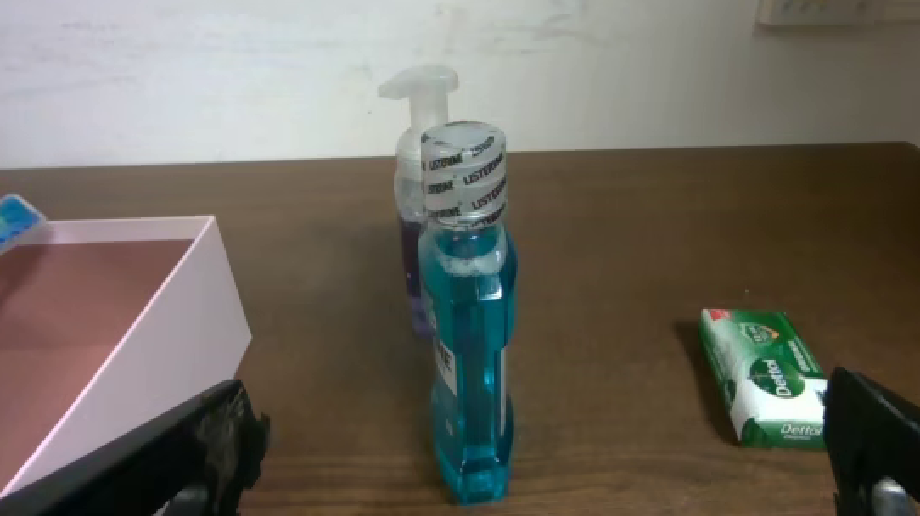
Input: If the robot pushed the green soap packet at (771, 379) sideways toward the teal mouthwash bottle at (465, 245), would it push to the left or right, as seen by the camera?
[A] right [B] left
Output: B
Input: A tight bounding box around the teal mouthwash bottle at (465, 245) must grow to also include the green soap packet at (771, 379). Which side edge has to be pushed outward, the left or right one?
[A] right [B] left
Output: A
